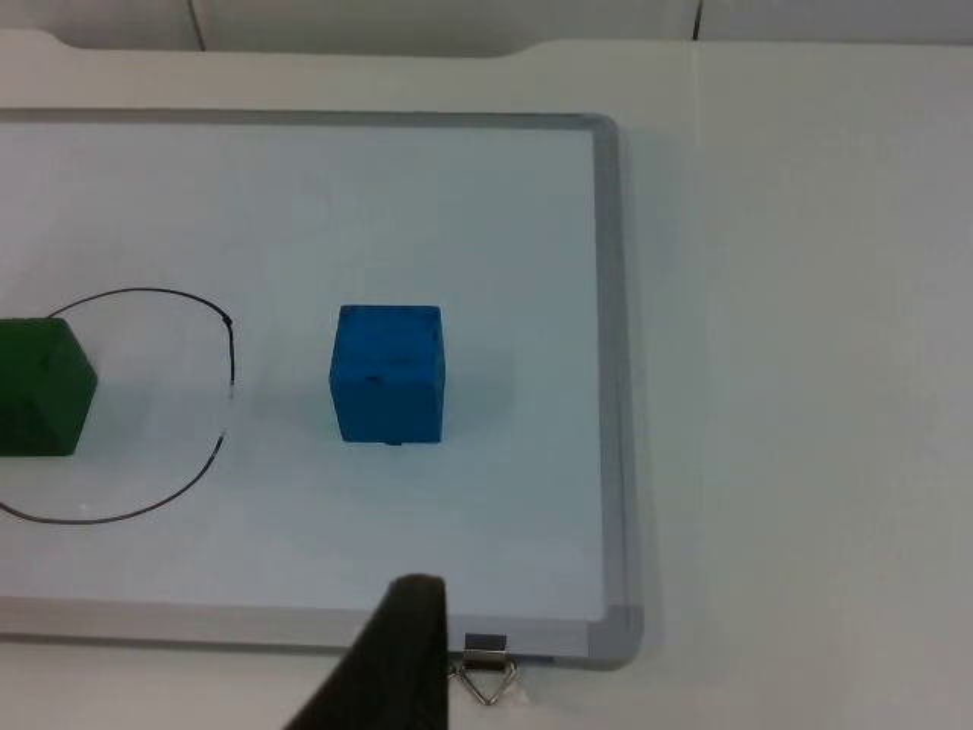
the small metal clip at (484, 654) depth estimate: 39 centimetres
